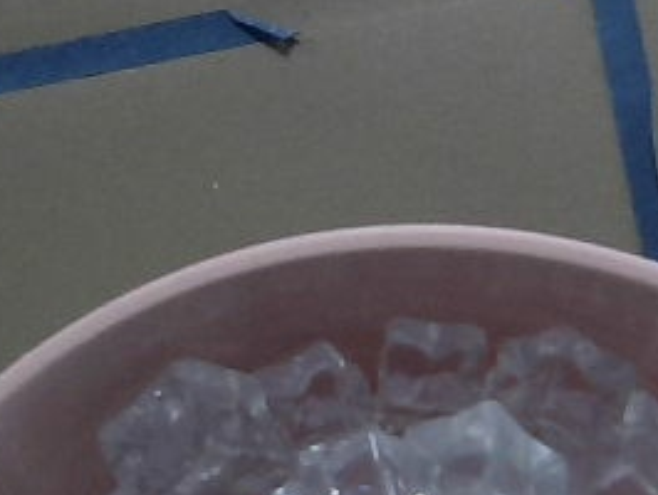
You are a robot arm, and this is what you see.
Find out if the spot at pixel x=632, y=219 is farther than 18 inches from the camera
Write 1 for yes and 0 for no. 0
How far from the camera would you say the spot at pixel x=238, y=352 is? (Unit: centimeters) approximately 23.6 centimeters
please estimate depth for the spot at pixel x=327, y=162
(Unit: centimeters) approximately 28.9 centimeters
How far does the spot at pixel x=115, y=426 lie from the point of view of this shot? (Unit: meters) approximately 0.233 meters
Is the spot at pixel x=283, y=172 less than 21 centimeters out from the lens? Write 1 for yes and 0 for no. 0
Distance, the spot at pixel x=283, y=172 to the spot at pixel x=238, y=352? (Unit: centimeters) approximately 6.8 centimeters
